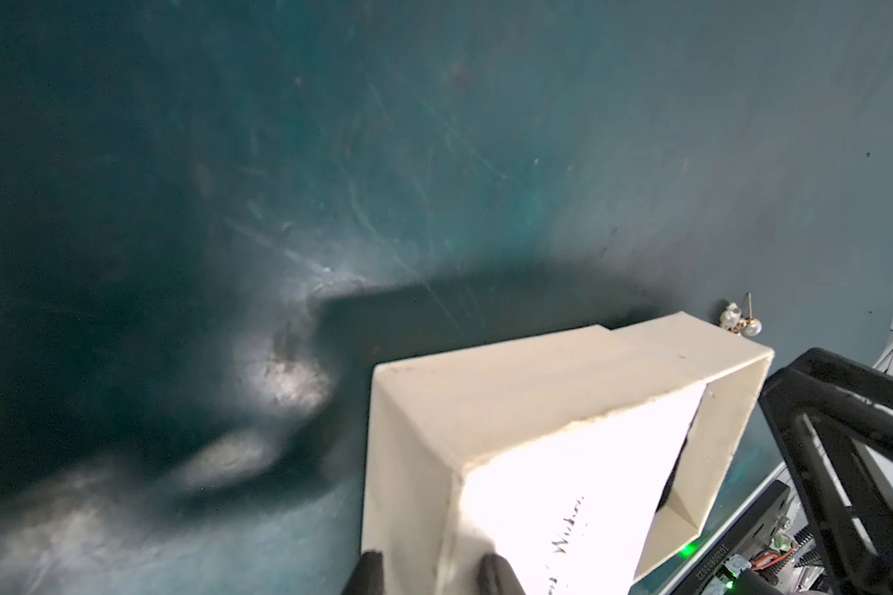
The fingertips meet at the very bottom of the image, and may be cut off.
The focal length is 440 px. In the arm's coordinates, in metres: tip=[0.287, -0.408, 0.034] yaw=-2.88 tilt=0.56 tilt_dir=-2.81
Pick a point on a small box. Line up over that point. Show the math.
Small box: at (529, 438)
Where the gripper would land: (437, 583)
Error right in the picture: about 0.017 m
Error up in the picture: about 0.033 m
Picture right, in the arm's axes = (cos(yaw), sin(yaw)) = (cos(-2.88), sin(-2.88)) = (-0.966, -0.259)
Picture up, in the arm's axes = (-sin(yaw), cos(yaw)) = (0.259, -0.966)
Move = error right * picture right + error up * picture up = 0.017 * (-0.966, -0.259) + 0.033 * (0.259, -0.966) = (-0.008, -0.036) m
Target = tip + move = (0.287, -0.408) + (-0.008, -0.036) = (0.279, -0.444) m
Distance to move = sqrt((-0.008)^2 + (-0.036)^2) = 0.037 m
Lined up to begin with (within 0.02 m)? 0.037 >= 0.02, so no
